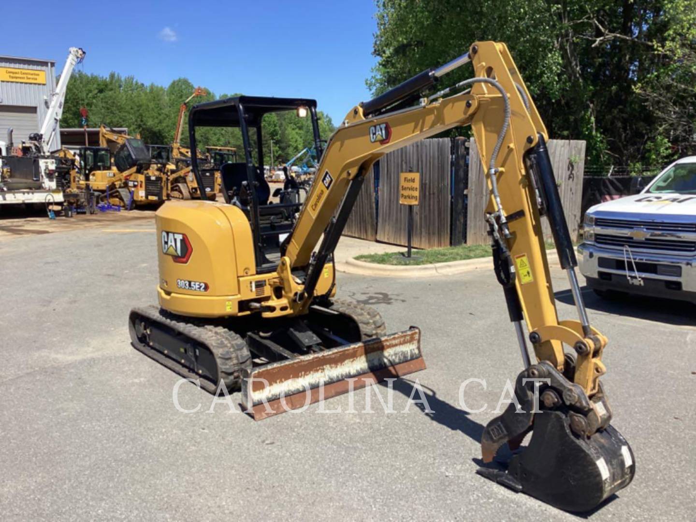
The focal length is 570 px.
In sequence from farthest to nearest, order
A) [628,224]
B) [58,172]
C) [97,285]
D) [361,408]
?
[58,172] > [97,285] > [628,224] > [361,408]

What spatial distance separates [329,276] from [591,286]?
4693 millimetres

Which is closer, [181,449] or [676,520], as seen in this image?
[676,520]

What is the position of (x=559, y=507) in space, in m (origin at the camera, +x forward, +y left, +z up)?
(3.43, -1.27, -1.48)

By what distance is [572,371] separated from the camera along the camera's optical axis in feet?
11.6

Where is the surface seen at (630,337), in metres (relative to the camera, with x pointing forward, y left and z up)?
(7.02, -3.46, -0.93)

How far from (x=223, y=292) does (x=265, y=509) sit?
2363 mm

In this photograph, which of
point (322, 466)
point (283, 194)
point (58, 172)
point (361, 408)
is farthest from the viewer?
point (58, 172)

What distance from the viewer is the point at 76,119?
58.1 meters

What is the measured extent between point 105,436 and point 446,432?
2674 millimetres

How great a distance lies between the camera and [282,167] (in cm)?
631

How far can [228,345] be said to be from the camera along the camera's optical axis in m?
5.21

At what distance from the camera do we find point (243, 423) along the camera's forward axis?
15.3ft

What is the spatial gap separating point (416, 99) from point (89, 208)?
70.4 ft

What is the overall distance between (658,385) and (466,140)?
26.7ft

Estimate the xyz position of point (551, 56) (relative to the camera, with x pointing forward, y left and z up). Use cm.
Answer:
(1752, -622, 627)

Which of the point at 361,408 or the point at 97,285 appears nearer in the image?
the point at 361,408

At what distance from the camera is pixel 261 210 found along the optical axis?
567 centimetres

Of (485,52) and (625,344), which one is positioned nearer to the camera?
(485,52)

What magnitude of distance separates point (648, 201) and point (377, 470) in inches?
259

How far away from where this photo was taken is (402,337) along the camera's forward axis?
5.68m

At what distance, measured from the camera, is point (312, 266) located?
215 inches

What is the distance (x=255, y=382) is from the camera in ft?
15.3
